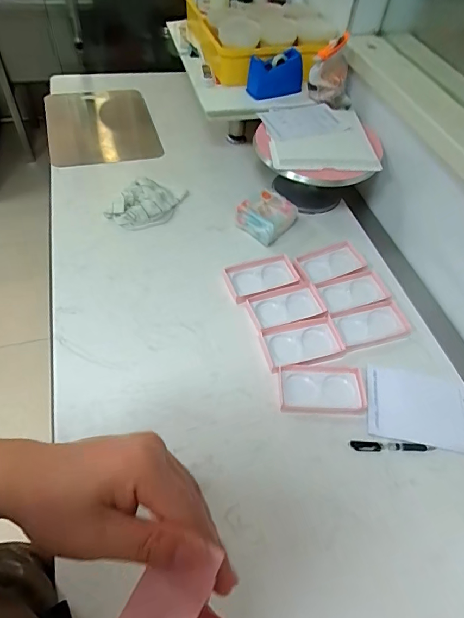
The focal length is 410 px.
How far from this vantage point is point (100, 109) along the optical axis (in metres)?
1.267

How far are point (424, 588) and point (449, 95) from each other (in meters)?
0.954

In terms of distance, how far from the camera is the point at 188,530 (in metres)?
0.230

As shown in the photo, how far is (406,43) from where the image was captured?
3.299 ft

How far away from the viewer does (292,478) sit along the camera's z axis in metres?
0.635

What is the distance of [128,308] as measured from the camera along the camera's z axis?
80.5 cm

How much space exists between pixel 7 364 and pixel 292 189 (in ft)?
5.744

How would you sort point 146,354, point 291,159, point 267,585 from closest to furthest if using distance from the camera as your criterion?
point 267,585 → point 146,354 → point 291,159

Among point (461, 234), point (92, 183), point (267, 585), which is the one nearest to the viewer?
point (267, 585)

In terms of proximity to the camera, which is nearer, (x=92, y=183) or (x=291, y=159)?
(x=291, y=159)

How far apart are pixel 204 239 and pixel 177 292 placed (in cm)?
19.2

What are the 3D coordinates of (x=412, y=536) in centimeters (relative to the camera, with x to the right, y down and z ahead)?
(26.1, 33.0, 58.8)

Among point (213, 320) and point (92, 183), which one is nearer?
point (213, 320)

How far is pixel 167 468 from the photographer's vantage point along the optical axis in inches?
9.51

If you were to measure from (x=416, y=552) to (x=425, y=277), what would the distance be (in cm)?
70.8

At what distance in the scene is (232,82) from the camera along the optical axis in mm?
1061

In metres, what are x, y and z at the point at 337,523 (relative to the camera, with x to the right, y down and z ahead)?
(0.155, 0.315, 0.597)

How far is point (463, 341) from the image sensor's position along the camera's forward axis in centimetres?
104.8

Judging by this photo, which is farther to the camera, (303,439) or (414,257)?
(414,257)

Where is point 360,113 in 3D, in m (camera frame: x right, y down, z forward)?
(0.332, -0.504, 1.049)

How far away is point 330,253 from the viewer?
2.971 feet

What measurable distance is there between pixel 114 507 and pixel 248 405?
0.470 meters

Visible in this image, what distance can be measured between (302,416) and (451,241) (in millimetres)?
660
